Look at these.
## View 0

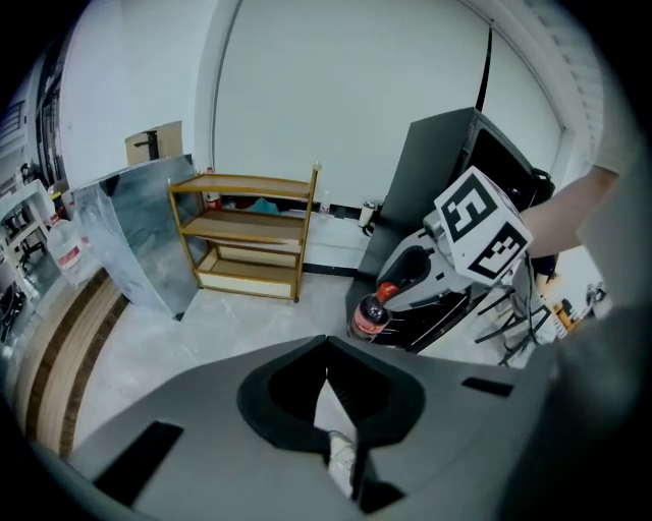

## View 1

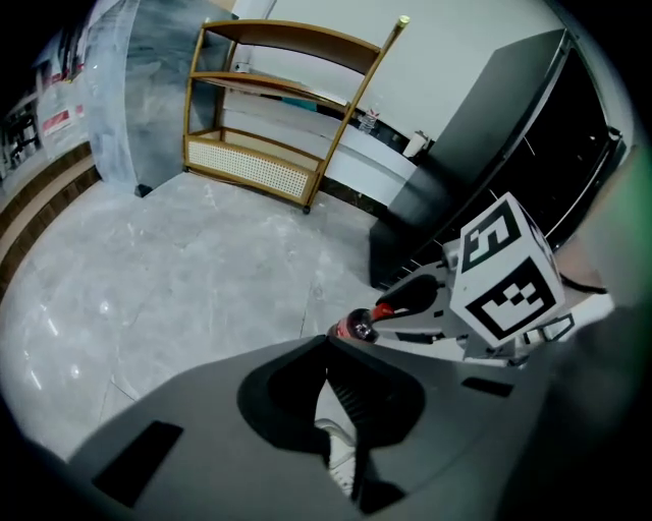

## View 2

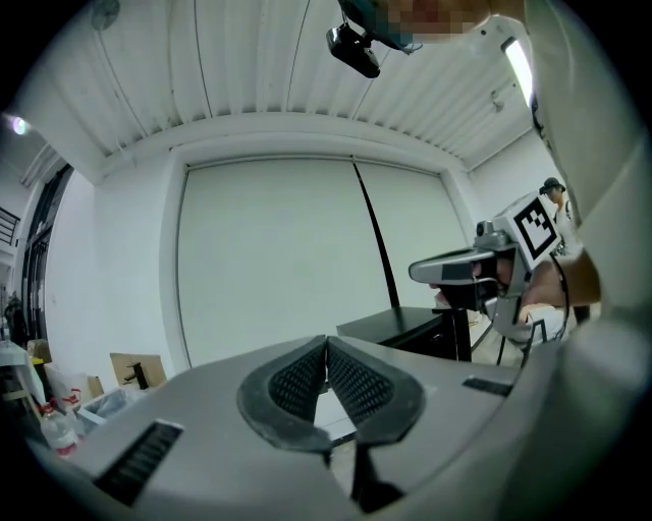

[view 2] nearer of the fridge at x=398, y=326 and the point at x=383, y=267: the fridge at x=398, y=326
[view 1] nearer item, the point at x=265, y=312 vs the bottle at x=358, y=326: the bottle at x=358, y=326
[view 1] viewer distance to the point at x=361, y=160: 740 mm
